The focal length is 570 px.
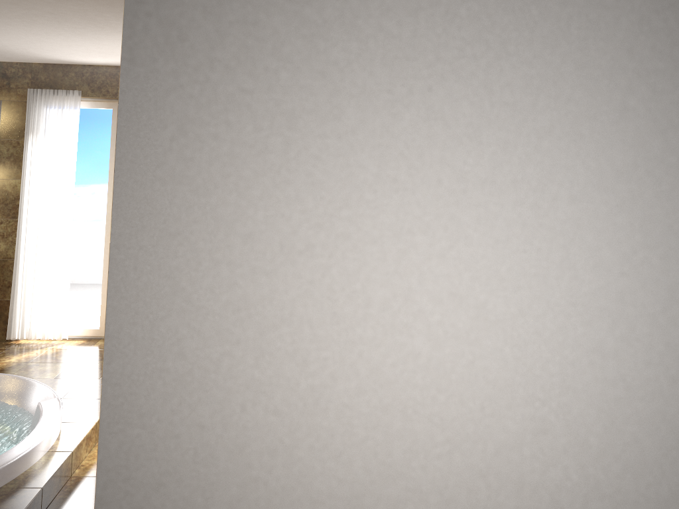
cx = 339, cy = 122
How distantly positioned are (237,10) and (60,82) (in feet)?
14.3

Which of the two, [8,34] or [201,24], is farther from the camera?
[8,34]

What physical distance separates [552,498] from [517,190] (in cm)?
80

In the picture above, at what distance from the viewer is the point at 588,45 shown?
5.20ft

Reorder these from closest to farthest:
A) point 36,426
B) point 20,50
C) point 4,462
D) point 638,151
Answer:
point 638,151, point 4,462, point 36,426, point 20,50

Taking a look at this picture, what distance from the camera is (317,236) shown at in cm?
151

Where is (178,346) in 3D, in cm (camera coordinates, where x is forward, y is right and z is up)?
(147, -41, -57)

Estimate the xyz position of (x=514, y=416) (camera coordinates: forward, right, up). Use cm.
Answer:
(150, 46, -77)

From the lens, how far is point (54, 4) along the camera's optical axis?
3226mm

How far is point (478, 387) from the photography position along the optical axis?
1501 mm

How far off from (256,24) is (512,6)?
706 mm

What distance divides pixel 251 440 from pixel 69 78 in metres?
4.60

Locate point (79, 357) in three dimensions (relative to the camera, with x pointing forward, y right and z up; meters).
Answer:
(4.72, -2.14, -1.93)

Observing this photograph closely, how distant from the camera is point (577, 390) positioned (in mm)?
1514

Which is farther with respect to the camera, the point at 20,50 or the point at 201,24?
the point at 20,50

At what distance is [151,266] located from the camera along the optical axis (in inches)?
58.3

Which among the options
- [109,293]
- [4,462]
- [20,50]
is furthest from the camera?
[20,50]

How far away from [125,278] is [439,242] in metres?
0.82

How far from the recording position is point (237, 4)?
5.06 ft

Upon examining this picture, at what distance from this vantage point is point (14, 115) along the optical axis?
206 inches

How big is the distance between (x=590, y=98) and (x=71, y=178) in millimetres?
4792

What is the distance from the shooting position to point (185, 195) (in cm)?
150
